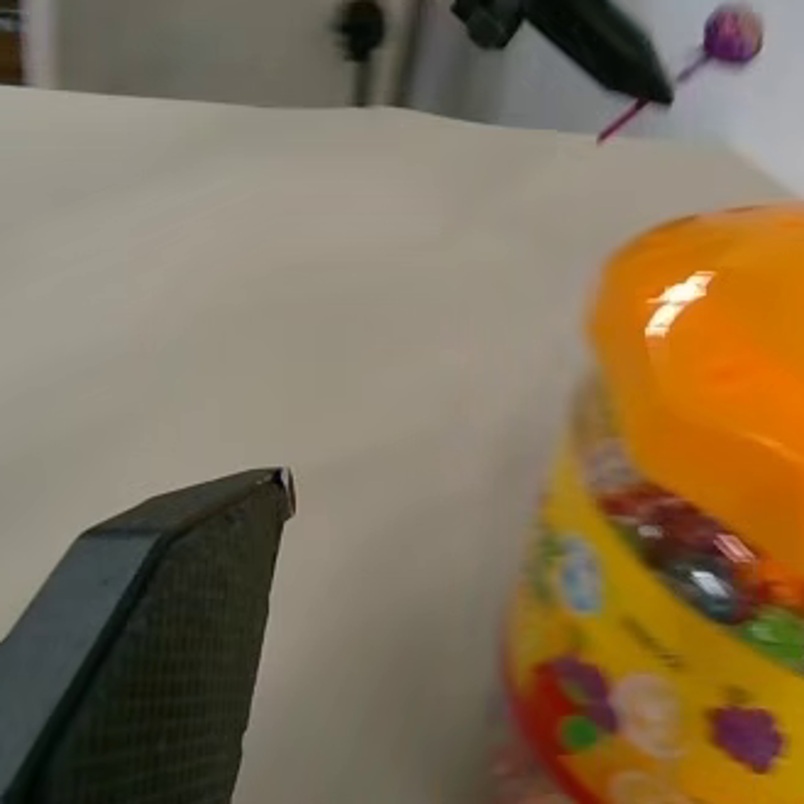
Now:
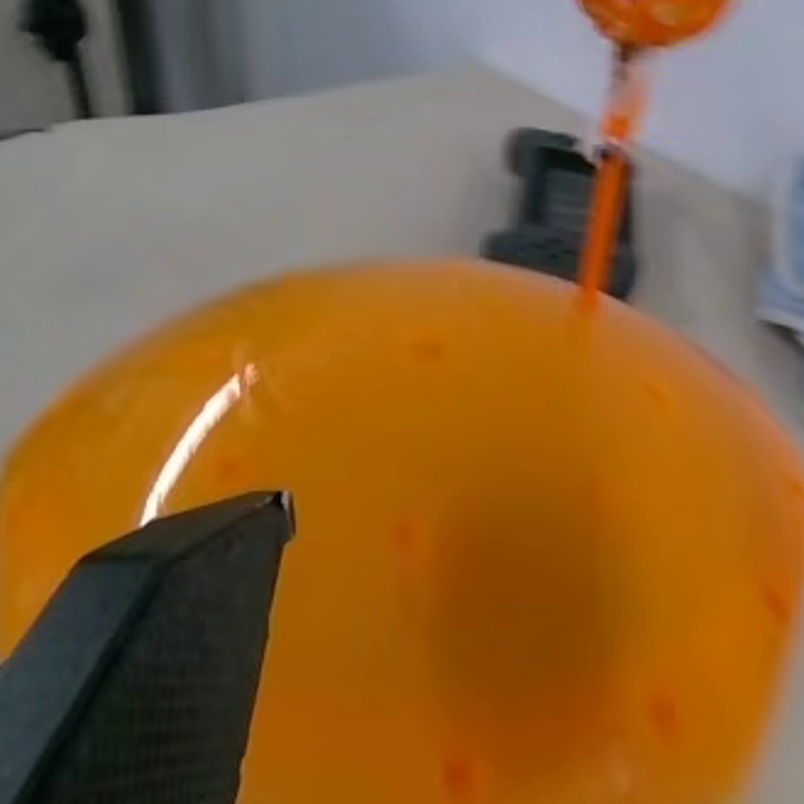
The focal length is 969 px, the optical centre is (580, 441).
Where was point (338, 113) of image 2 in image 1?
[605, 156]
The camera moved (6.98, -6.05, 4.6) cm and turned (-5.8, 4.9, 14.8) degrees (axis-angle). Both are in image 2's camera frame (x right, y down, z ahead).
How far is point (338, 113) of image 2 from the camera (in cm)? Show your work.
Same point in image 1: (605, 156)
Lens distortion: small
Without the rotation = (605, 156) rotated by (5.8, -4.9, -14.8) degrees = (433, 59)
Disparity in x = 433 - 338 = 95 px
Pixels from centre = 433 - 580 = -147 px
Depth = (focal length * move right - pixels from centre * move ahead) / disparity = (969 * 6.98 - (-147) * 4.6) / 95 = (6763.62 - (-676.2)) / 95 = 7439.82 / 95 = 78.3 cm
